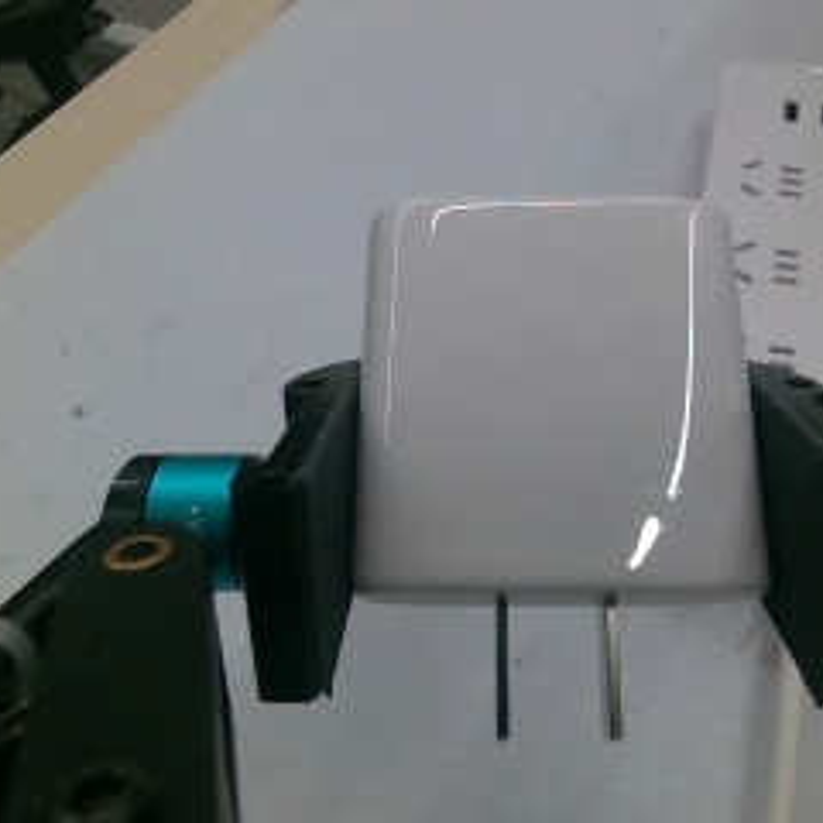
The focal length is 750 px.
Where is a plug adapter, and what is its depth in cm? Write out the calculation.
Pixel: (557, 464)
Edge pixels: (560, 204), (560, 594)
Size in the image = 594 - 204 = 390 px
True size ~ 5.2 cm
Depth = focal length * true size / size in the image = 750 * 5.2 / 390 = 10.0 cm
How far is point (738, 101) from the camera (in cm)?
30.1
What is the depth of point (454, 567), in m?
0.089
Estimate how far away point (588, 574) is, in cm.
8.8
